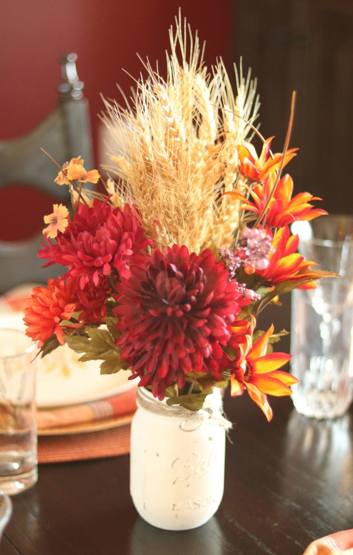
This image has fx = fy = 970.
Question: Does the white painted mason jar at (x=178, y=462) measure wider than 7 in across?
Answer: no

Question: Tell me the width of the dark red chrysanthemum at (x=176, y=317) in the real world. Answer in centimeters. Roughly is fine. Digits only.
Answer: 12

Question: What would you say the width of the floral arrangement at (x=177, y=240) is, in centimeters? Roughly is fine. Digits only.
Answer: 25

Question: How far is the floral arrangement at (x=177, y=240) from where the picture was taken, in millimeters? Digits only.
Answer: 858

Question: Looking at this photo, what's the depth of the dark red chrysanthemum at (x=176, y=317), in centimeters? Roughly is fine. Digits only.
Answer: 76

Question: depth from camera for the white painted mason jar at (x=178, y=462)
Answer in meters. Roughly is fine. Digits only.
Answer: 0.91

